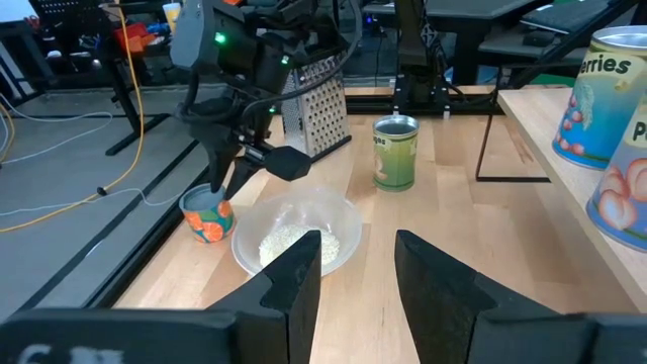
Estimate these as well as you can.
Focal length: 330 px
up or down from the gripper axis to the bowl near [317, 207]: down
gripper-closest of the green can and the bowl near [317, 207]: the bowl
